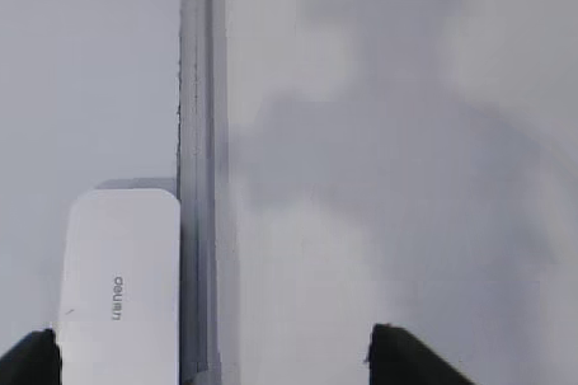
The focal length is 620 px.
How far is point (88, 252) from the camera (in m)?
0.328
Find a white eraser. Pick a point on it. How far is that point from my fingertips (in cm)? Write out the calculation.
Where the fingertips would meet: at (211, 368), depth ≈ 12.1 cm
White eraser: at (117, 329), depth ≈ 31.0 cm
Ahead = object depth - fingertip depth = 31.0 - 12.1 = 18.9 cm
Right of the fingertips ≈ -4.9 cm
Down from the fingertips ≈ 2.0 cm
Distance = √(ahead² + right² + down²) = √(18.9² + (-4.9)² + 2.0²) = 19.6 cm
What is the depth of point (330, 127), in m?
0.395
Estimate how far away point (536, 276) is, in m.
0.351
